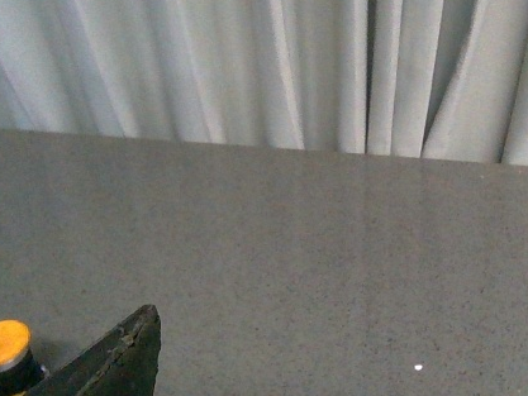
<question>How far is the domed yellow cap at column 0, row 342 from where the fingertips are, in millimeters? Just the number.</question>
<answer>307</answer>
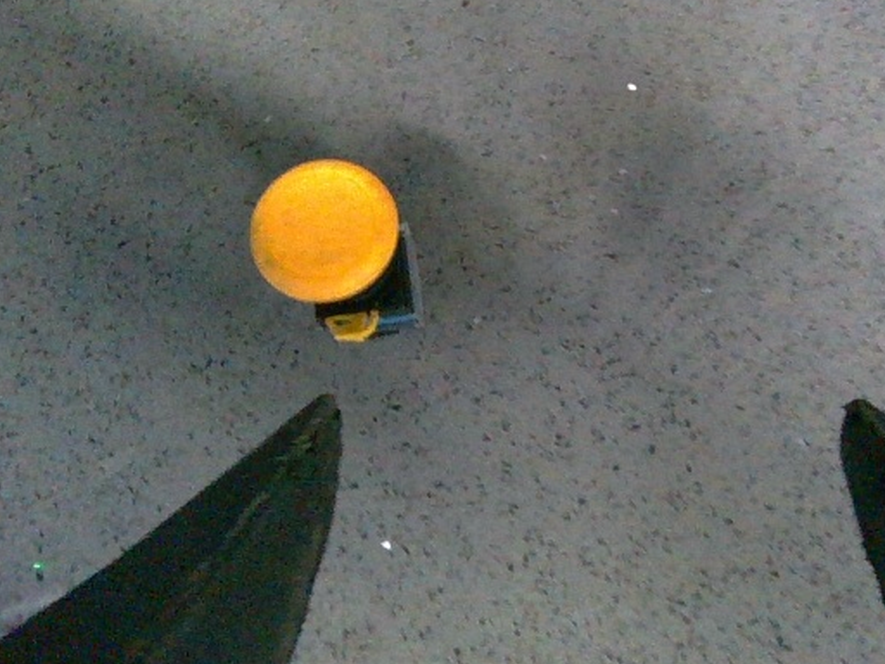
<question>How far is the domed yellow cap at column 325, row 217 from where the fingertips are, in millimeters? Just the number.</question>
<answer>93</answer>
